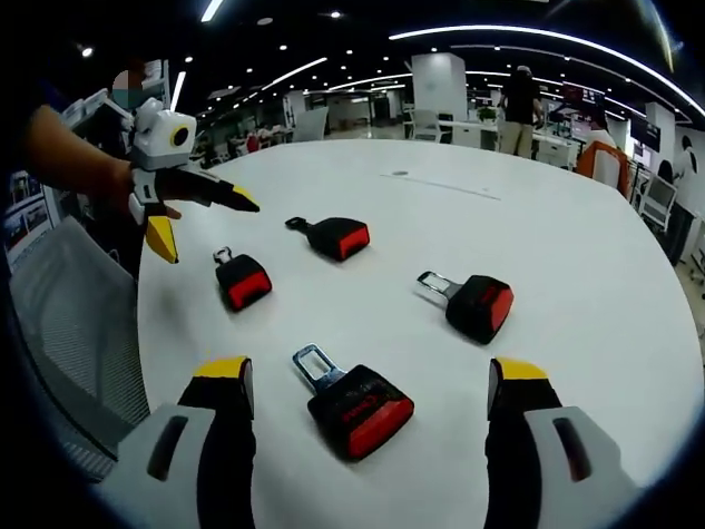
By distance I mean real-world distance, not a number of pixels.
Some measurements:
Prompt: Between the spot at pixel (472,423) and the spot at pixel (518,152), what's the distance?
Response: 3083 mm

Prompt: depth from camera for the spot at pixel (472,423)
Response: 109 mm

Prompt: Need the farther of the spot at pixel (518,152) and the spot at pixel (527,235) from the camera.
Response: The spot at pixel (518,152)

